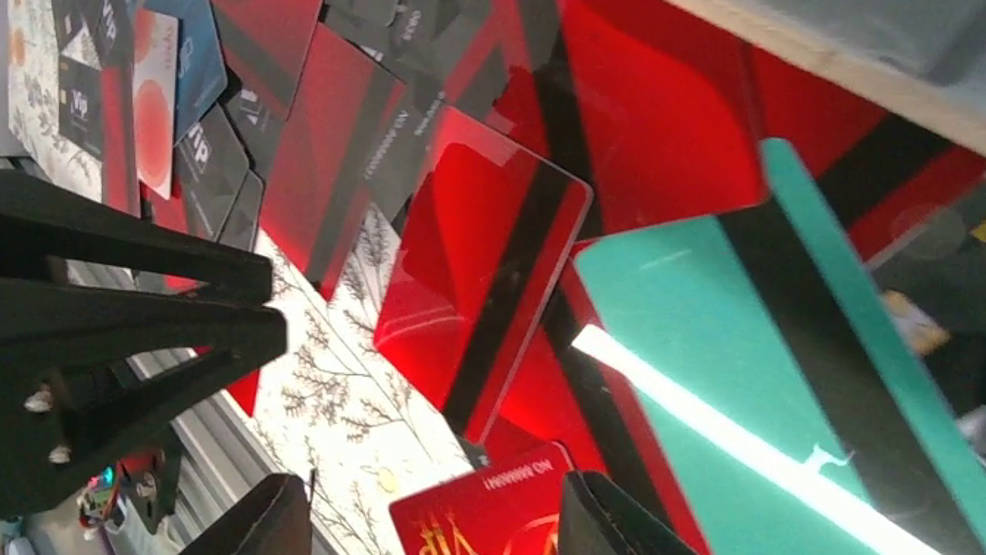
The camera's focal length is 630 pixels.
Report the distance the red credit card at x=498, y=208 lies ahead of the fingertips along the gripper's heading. approx. 9.1 centimeters
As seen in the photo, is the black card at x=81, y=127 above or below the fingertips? above
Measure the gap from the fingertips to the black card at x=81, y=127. approx. 40.8 centimeters
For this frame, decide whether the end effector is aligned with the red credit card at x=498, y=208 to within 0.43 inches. no
